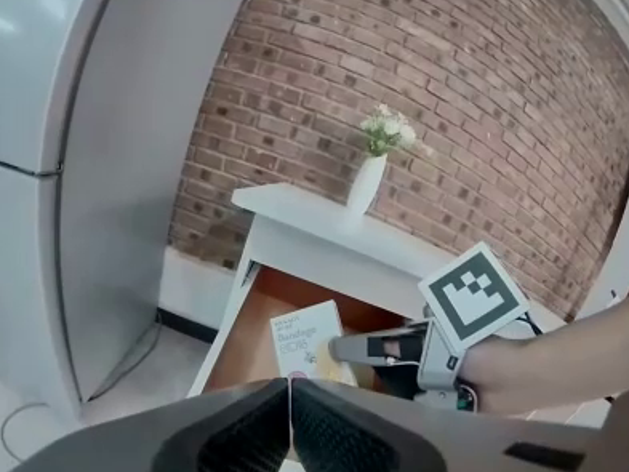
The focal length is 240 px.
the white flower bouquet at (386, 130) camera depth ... 584 mm
